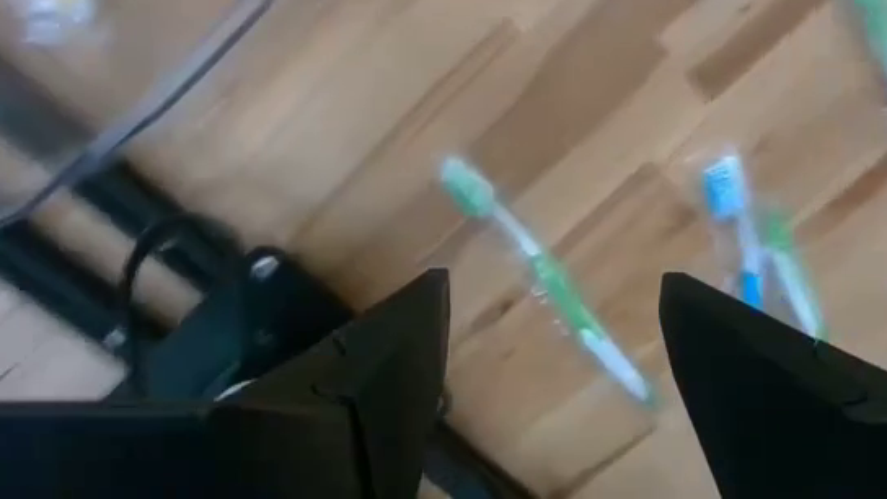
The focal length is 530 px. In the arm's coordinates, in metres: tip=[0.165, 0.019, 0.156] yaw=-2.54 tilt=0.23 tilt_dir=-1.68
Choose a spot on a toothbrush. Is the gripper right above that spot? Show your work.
Toothbrush: pixel (472, 189)
Where the gripper would land: (480, 193)
Error right in the image ≈ -0.004 m
Error up in the image ≈ 0.001 m
Image right, in the arm's axes = (cos(yaw), sin(yaw)) = (cos(-2.54), sin(-2.54)) = (-0.824, -0.566)
Image up, in the arm's axes = (-sin(yaw), cos(yaw)) = (0.566, -0.824)
Move = error right · image right + error up · image up = -0.004 · (-0.824, -0.566) + 0.001 · (0.566, -0.824) = (0.004, 0.001) m
Target = tip + move = (0.165, 0.019) + (0.004, 0.001) = (0.169, 0.020) m
Distance to move = √(0.004² + 0.001²) = 0.004 m
Lined up (within 0.02 m)? 0.004 < 0.02, so yes
